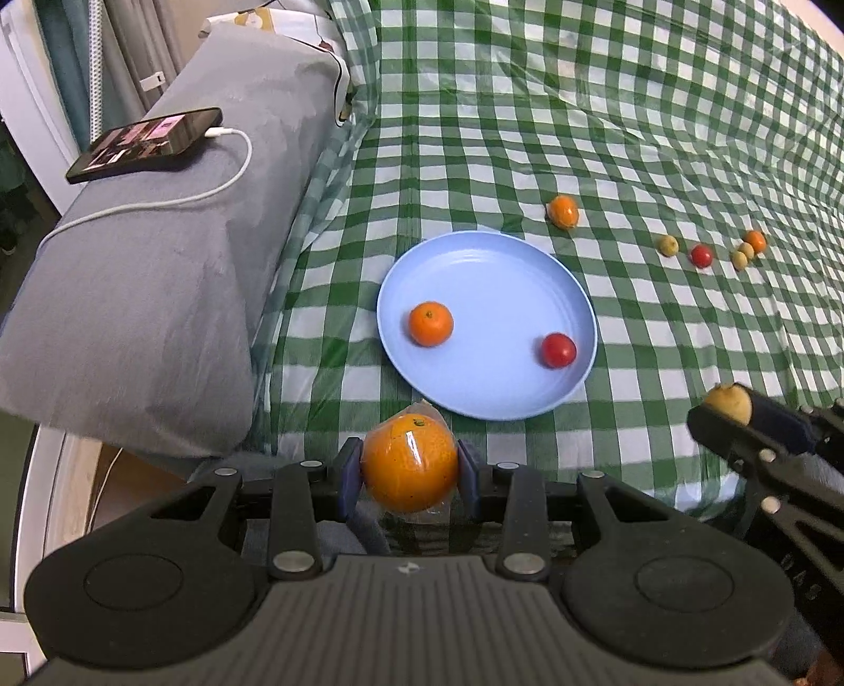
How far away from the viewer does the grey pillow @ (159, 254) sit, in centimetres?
Close to 21.8cm.
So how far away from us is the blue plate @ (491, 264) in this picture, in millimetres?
About 382mm.
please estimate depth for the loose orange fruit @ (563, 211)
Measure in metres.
Roughly 0.418m from the viewpoint.
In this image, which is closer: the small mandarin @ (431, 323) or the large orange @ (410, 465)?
Should be the large orange.
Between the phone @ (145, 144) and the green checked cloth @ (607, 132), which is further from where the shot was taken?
The green checked cloth, by depth.
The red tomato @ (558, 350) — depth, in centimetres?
Close to 32.1cm.
